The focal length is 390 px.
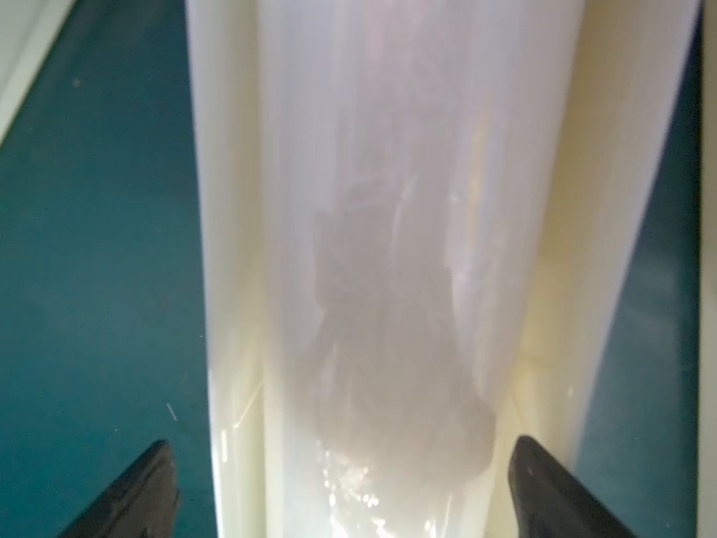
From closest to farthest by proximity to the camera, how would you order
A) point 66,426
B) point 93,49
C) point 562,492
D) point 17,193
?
point 562,492 < point 93,49 < point 17,193 < point 66,426

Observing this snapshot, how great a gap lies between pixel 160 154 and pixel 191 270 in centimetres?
4.3

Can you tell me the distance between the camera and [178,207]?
5.71 inches

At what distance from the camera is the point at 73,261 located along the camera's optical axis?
0.516 ft

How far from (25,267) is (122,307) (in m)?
0.05

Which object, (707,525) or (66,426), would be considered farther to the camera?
(66,426)

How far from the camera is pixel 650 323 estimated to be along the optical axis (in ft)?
0.47

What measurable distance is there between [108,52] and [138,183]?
0.04 meters

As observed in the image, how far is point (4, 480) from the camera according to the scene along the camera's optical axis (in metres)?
0.20

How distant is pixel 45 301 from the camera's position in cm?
16.5

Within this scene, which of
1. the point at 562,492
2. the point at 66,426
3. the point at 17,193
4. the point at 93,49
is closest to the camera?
the point at 562,492

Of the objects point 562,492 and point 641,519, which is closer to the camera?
point 562,492

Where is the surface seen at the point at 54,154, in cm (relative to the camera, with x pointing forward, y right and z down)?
(14.3, -12.0, -4.2)

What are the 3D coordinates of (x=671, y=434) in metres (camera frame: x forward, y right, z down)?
(0.153, 0.113, 0.056)

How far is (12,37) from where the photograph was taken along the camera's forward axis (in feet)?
0.42

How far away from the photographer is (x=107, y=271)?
157 mm

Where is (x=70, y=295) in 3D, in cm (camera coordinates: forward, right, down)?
(16.3, -12.7, 1.1)

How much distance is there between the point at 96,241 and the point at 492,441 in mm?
160

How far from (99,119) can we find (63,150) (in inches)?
0.81

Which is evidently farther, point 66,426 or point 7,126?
point 66,426

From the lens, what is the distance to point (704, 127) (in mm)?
122

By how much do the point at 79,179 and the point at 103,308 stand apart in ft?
0.17

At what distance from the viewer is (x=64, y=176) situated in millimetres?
146
